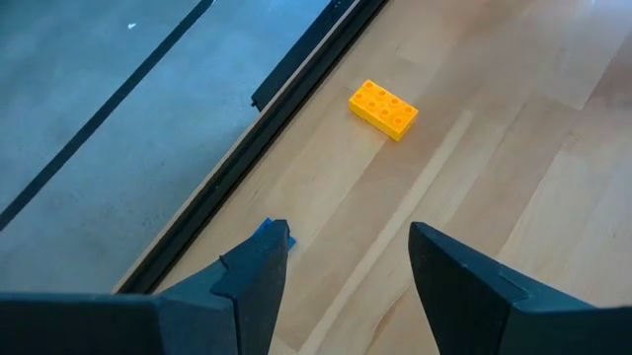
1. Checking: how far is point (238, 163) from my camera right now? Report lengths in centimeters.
~34.1 cm
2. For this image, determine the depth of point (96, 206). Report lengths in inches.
~52.5 in
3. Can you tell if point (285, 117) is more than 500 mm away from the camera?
No
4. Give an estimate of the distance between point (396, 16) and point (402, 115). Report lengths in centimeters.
~15.3 cm
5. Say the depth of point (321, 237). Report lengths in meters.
~0.311 m
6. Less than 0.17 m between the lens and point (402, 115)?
No
